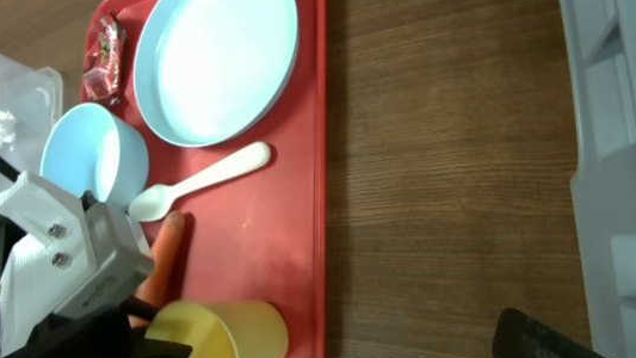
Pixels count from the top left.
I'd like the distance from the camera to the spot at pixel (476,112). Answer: 10.5 inches.
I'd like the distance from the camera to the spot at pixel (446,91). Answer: 10.9 inches.
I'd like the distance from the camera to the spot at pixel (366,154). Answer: 11.6 inches.
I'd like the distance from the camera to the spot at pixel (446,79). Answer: 11.0 inches.
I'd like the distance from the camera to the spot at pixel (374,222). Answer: 11.2 inches.
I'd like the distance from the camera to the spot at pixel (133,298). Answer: 9.3 inches.
